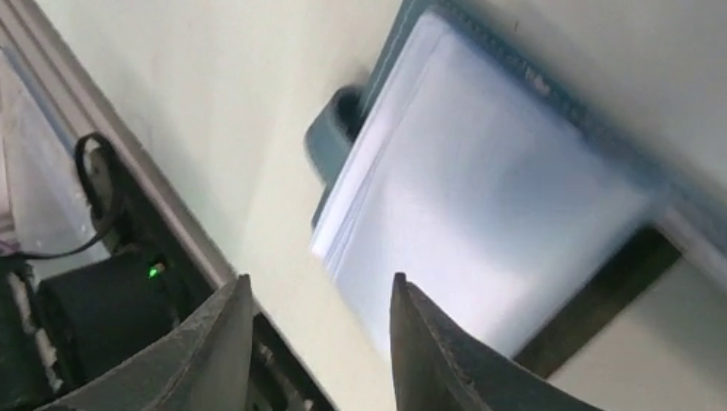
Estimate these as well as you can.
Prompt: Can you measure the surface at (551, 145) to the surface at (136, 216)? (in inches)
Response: Straight line: 10 inches.

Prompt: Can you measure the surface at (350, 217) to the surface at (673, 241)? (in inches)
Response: Straight line: 4 inches.

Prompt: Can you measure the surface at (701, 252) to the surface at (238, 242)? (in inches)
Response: Straight line: 8 inches.

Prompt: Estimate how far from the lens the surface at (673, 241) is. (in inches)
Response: Close to 5 inches.

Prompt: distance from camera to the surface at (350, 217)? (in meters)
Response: It's about 0.20 meters away.

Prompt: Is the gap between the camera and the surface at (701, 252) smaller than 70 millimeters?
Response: no

